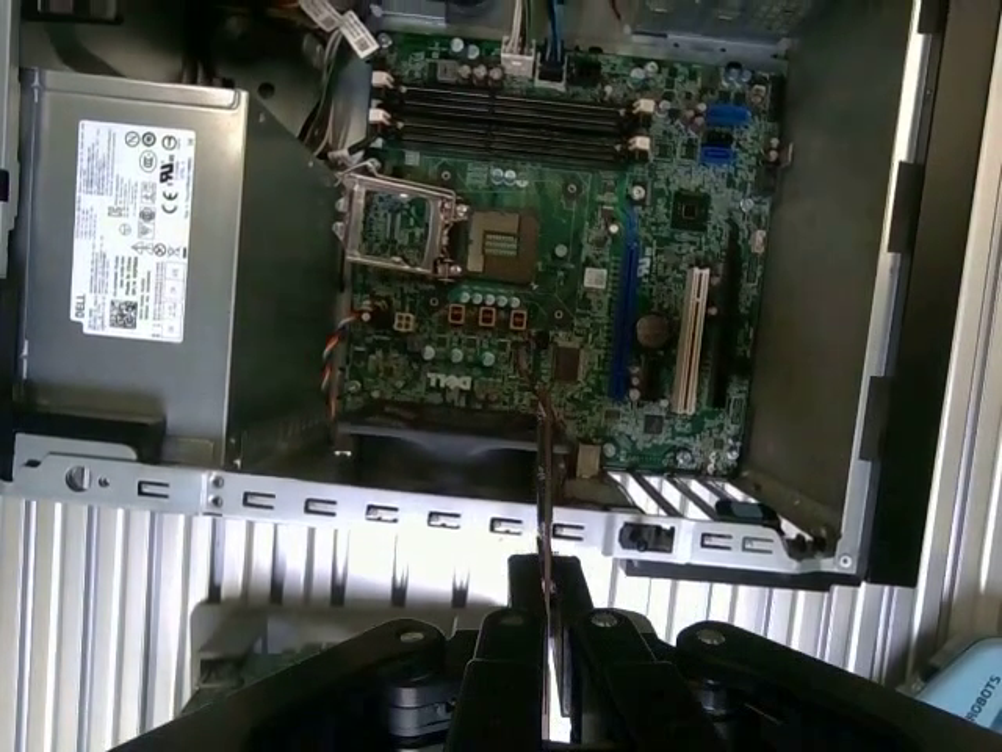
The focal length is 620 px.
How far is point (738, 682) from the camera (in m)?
0.098
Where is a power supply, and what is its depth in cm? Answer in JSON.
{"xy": [133, 227], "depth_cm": 22.7}
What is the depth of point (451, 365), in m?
0.374
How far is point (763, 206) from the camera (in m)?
0.367
